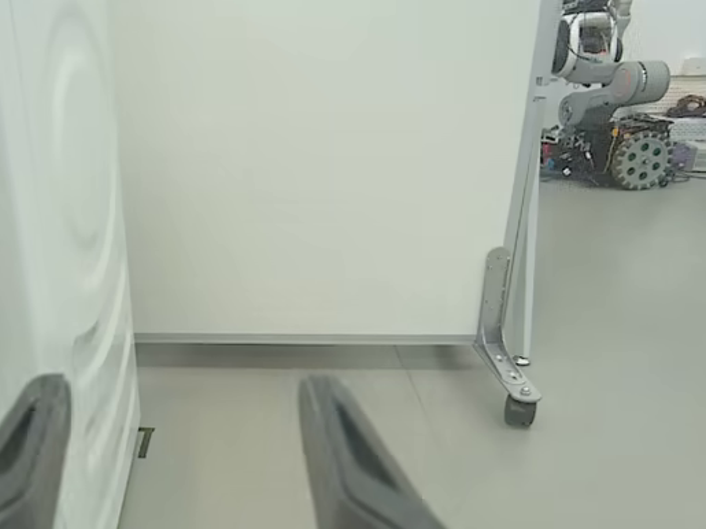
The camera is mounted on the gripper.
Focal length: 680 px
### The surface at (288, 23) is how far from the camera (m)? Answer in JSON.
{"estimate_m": 1.042}

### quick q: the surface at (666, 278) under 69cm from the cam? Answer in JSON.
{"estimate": false}

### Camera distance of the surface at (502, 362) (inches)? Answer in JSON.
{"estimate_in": 44.5}

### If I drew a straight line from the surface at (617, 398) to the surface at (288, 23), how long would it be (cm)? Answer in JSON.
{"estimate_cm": 73.8}

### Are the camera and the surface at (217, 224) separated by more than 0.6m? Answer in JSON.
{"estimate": true}

